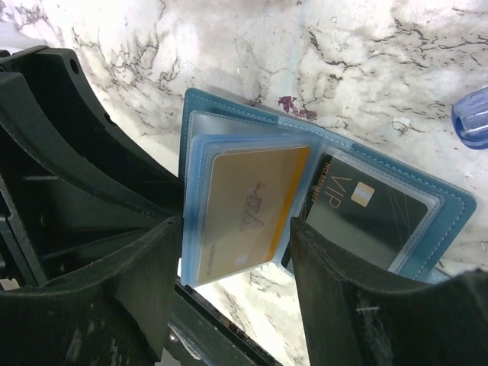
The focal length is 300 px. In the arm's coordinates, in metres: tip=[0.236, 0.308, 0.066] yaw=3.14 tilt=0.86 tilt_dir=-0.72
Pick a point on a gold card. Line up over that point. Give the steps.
Gold card: pixel (255, 182)
Spot straight below the gripper: (247, 217)
Gap right in the image ≈ 0.003 m
Gap up in the image ≈ 0.020 m
Image right, in the arm's axes = (cos(yaw), sin(yaw)) = (cos(3.14), sin(3.14)) = (-1.000, 0.002)
Image up, in the arm's axes = (-sin(yaw), cos(yaw)) = (-0.002, -1.000)
Move = gap right · image right + gap up · image up = 0.003 · (-1.000, 0.002) + 0.020 · (-0.002, -1.000) = (-0.003, -0.020) m
Target = tip + move = (0.236, 0.308) + (-0.003, -0.020) = (0.233, 0.288) m
Length of the move = √((-0.003)² + (-0.020)²) = 0.02022 m
Lined up before moving (within 0.02 m)? 0.02022 ≥ 0.02, so no
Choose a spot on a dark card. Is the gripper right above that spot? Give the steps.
Dark card: pixel (354, 209)
Spot straight below the gripper: (247, 217)
Gap right in the image ≈ 0.042 m
Gap up in the image ≈ 0.005 m
Image right, in the arm's axes = (cos(yaw), sin(yaw)) = (cos(3.14), sin(3.14)) = (-1.000, 0.002)
Image up, in the arm's axes = (-sin(yaw), cos(yaw)) = (-0.002, -1.000)
Move = gap right · image right + gap up · image up = 0.042 · (-1.000, 0.002) + 0.005 · (-0.002, -1.000) = (-0.042, -0.005) m
Target = tip + move = (0.236, 0.308) + (-0.042, -0.005) = (0.194, 0.303) m
Length of the move = √((-0.042)² + (-0.005)²) = 0.042 m
Lined up (within 0.02 m)? 0.042 ≥ 0.02, so no
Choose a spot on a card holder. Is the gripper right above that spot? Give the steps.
Card holder: pixel (450, 205)
Spot straight below the gripper: (247, 217)
Gap right in the image ≈ 0.081 m
Gap up in the image ≈ 0.017 m
Image right, in the arm's axes = (cos(yaw), sin(yaw)) = (cos(3.14), sin(3.14)) = (-1.000, 0.002)
Image up, in the arm's axes = (-sin(yaw), cos(yaw)) = (-0.002, -1.000)
Move = gap right · image right + gap up · image up = 0.081 · (-1.000, 0.002) + 0.017 · (-0.002, -1.000) = (-0.081, -0.017) m
Target = tip + move = (0.236, 0.308) + (-0.081, -0.017) = (0.155, 0.291) m
Length of the move = √((-0.081)² + (-0.017)²) = 0.083 m
Lined up (within 0.02 m)? 0.083 ≥ 0.02, so no
